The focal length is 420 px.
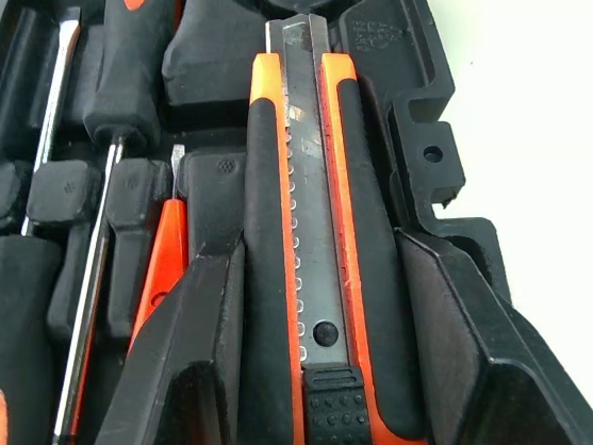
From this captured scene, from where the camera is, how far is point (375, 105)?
0.386 feet

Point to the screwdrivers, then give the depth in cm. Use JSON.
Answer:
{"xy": [89, 286], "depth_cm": 10.5}

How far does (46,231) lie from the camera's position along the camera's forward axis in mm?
113

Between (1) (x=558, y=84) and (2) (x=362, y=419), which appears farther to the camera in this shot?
(1) (x=558, y=84)

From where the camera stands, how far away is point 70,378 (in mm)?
97

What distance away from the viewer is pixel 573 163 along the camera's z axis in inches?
5.19

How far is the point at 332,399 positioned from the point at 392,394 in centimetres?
1.1

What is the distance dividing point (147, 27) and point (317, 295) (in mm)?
105

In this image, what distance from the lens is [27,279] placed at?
10.3cm

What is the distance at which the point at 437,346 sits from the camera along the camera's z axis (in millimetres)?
71

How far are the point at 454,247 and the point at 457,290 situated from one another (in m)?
0.014

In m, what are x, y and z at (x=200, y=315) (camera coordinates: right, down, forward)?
(-0.015, 0.014, 0.064)

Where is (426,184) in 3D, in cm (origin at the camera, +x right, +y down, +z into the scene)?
(3.1, -0.9, 10.3)

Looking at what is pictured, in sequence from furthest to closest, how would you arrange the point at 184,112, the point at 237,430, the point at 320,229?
the point at 184,112
the point at 320,229
the point at 237,430

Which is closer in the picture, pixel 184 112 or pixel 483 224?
pixel 483 224

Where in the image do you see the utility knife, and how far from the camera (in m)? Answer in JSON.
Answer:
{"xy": [310, 274], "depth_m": 0.088}

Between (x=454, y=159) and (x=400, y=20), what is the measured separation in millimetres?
53

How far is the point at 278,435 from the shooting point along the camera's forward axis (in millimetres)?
69

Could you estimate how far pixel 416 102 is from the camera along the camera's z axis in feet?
0.373
